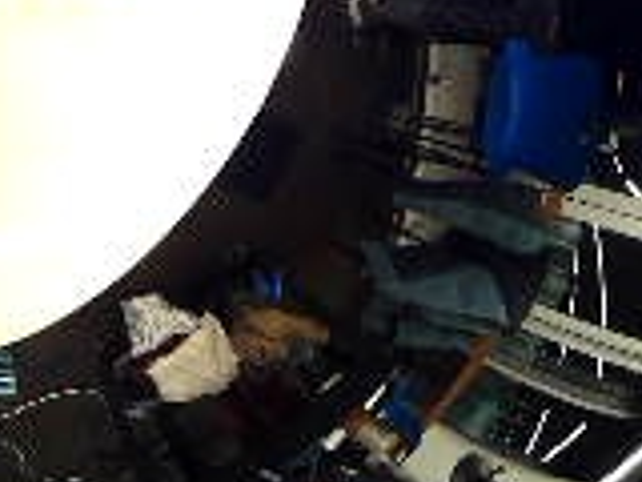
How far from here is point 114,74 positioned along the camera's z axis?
159 mm

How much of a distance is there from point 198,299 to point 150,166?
1.171 meters

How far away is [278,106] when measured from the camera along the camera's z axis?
111.3 cm

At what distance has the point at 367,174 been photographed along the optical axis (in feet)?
5.877

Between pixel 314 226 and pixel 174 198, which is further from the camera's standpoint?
pixel 314 226

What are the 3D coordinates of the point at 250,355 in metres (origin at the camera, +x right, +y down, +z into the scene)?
(-0.208, 0.387, 1.014)

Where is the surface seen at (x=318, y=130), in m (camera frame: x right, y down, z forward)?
(0.003, -0.502, 1.344)

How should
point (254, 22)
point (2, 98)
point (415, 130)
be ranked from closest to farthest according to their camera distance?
1. point (2, 98)
2. point (254, 22)
3. point (415, 130)

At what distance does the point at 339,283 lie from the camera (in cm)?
211.2

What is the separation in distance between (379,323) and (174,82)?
1297mm

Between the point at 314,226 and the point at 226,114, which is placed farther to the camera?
the point at 314,226

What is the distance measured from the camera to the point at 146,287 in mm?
1080

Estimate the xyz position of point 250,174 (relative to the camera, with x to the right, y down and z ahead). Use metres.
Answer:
(-0.241, -0.222, 1.014)

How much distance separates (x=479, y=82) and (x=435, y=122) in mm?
488

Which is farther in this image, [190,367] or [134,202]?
[190,367]

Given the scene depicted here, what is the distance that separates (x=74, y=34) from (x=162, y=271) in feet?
3.583

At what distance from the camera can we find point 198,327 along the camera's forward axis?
102.4cm

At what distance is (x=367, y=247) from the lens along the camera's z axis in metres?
1.270

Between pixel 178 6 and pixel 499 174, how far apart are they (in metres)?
1.271

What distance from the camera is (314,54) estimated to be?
1126 millimetres

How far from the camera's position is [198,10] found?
0.174m

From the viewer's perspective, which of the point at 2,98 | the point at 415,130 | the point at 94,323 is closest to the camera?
the point at 2,98

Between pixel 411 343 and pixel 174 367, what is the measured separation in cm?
86.4
